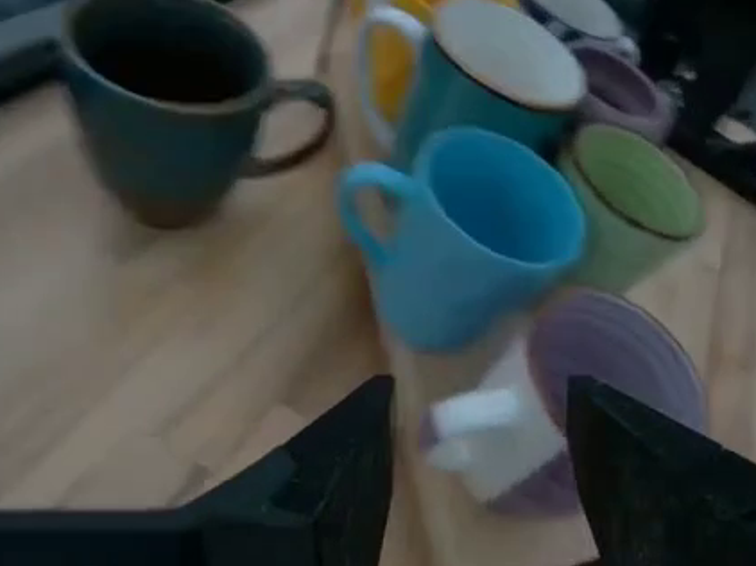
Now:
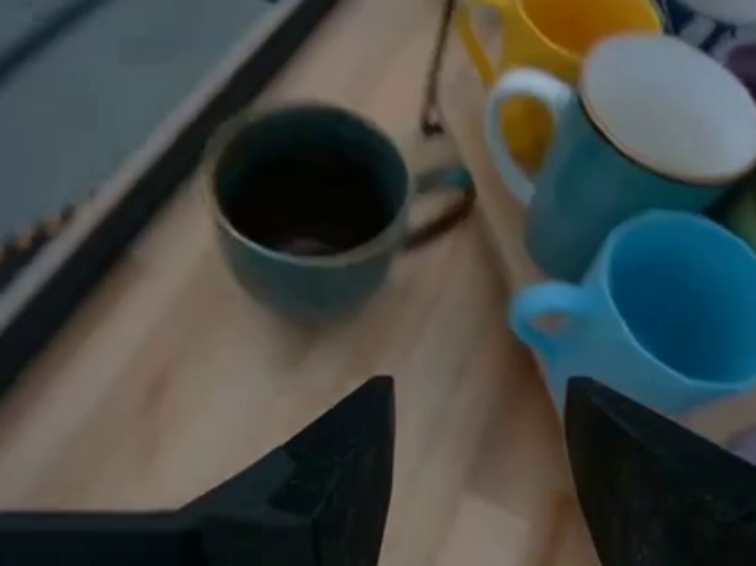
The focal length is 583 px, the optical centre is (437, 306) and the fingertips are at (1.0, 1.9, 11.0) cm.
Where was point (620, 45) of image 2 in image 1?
[473, 1]
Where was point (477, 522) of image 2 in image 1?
[277, 428]
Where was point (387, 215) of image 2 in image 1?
[246, 86]
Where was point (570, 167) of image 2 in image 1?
[419, 91]
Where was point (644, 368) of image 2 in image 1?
[447, 235]
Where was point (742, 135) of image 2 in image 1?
[565, 85]
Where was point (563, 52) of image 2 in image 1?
[425, 5]
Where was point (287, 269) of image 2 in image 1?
[134, 106]
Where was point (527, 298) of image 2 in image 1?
[353, 171]
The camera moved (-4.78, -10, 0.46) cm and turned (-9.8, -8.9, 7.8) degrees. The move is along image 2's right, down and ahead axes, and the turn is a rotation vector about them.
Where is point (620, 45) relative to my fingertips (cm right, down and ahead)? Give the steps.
Match in image 1: (473, 1)
Lens distortion: small
With the camera's turn undone = (473, 1) rotated by (9.8, 8.9, -7.8) degrees = (520, -156)
Parallax in y = -156 − 45 = -201 px
Pixels from centre = -156 − 306 = -462 px
Depth = (focal length × move down − pixels from centre × move ahead) / parallax = (583 × (-10) − (-462) × 0.46) / (-201) = (-5830 − (-212.52)) / (-201) = -5617.48 / (-201) = 27.9 cm
Right of the camera ≈ 8.9 cm
Down from the camera ≈ -12.7 cm
From the fingertips = (right, down, depth) − fingertips = (8.9, -12.7, 27.9) − (1.0, 1.9, 11.0) = (7.9, -14.6, 16.9) cm
Between the fingers? no
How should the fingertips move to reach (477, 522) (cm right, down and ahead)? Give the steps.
Match in image 1: (277, 428)
Lens distortion: small
With the camera's turn undone = (277, 428) rotated by (9.8, 8.9, -7.8) degrees = (384, 338)
Parallax in y = 338 − 522 = -184 px
Pixels from centre = 338 − 306 = 32 px
Depth = (focal length × move down − pixels from centre × move ahead) / parallax = (583 × (-10) − 32 × 0.46) / (-184) = (-5830 − 14.72) / (-184) = -5844.72 / (-184) = 31.8 cm
Right of the camera = (x − centre x) × depth / focal length = (477 − 437) × 31.8 / 583 = 2.2 cm
Down from the camera = (y − centre y) × depth / focal length = (522 − 306) × 31.8 / 583 = 11.8 cm
From the fingertips = (right, down, depth) − fingertips = (2.2, 11.8, 31.8) − (1.0, 1.9, 11.0) = (1.2, 9.9, 20.8) cm
Between the fingers? no
